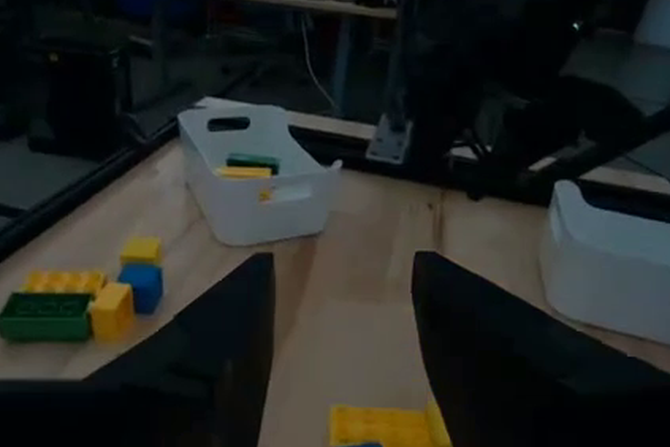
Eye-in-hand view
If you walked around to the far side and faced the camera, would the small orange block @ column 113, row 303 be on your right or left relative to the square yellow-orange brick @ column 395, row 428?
right
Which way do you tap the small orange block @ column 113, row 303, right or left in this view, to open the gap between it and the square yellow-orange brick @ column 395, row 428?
left
